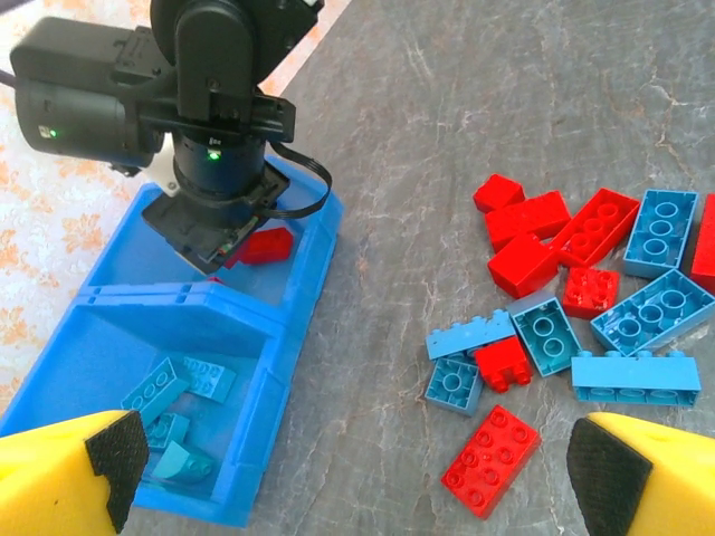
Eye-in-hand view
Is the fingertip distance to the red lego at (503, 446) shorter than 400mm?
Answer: yes
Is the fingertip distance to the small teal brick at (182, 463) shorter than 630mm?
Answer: yes
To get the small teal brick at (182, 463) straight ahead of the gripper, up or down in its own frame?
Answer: down
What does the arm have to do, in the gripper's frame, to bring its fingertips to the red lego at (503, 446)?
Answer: 93mm to the right / 151mm down / 134mm forward
